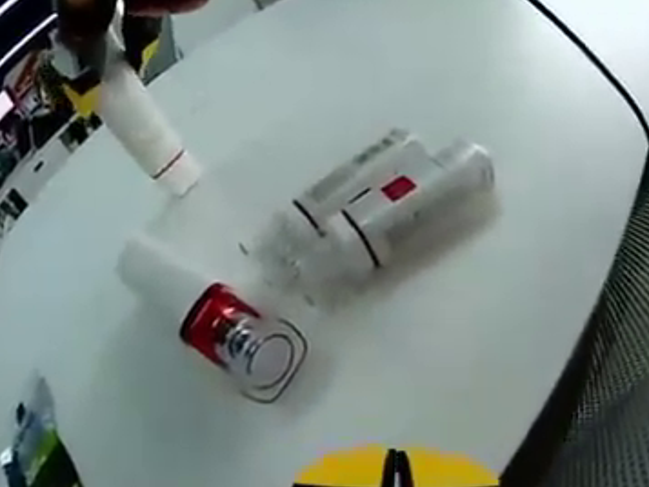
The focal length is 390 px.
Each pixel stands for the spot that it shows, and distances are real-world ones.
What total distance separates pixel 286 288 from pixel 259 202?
92mm

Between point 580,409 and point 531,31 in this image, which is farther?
point 531,31

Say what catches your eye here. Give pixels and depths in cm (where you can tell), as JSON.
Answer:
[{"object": "white table", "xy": [528, 59], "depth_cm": 29.3}, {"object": "small dark packet", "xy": [46, 484]}, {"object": "white tube", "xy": [142, 122], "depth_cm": 29.8}, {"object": "red band", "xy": [215, 318]}]

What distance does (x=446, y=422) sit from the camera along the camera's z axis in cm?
13.5

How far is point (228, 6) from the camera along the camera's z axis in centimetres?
244.1

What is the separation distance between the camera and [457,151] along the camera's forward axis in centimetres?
19.1

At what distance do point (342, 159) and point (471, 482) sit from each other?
238 mm

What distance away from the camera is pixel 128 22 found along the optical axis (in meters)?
0.239

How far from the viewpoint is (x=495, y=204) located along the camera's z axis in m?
0.197

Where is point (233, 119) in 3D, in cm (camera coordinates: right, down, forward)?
(-11.0, -14.6, 42.8)

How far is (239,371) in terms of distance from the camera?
6.53 inches

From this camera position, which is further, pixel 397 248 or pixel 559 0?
pixel 559 0

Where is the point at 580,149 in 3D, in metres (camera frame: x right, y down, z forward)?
(0.158, -0.064, 0.198)

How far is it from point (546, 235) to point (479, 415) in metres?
0.098

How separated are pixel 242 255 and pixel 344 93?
200 mm

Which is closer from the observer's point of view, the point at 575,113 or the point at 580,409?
the point at 580,409

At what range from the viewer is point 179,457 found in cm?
17.2

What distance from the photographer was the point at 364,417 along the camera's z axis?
15.1cm
